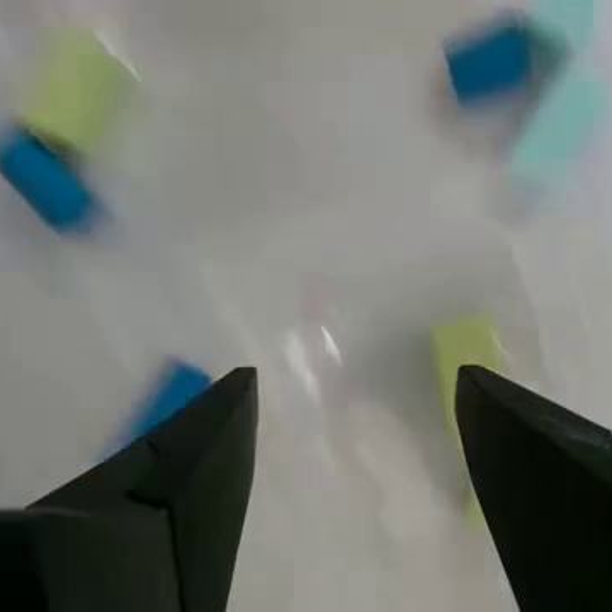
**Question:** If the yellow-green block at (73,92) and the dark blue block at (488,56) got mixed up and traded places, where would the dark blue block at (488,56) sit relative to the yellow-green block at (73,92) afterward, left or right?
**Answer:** left

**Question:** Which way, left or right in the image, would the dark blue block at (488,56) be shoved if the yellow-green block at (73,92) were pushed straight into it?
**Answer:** right

